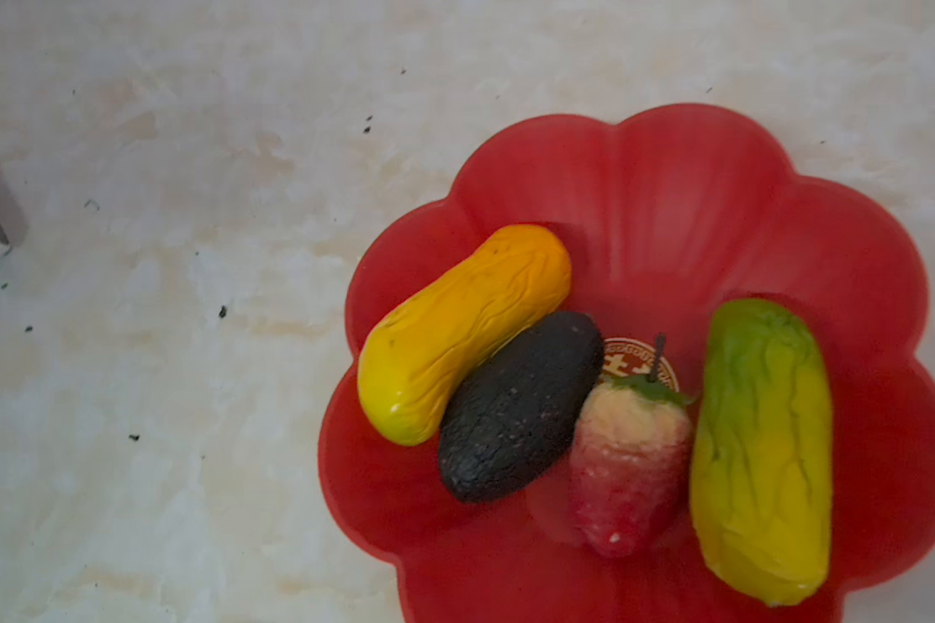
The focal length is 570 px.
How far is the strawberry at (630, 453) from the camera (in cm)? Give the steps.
True size ~ 7.1 cm
Edge pixels: (613, 557), (643, 374)
Size in pixels = sqrt((643 - 613)**2 + (557 - 374)**2) = 185 px
Distance from the camera = focal length * true size / size in pixels = 570 * 7.1 / 185 = 21.9 cm
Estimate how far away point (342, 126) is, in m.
0.378
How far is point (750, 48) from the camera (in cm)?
34.1
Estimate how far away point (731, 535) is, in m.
0.189
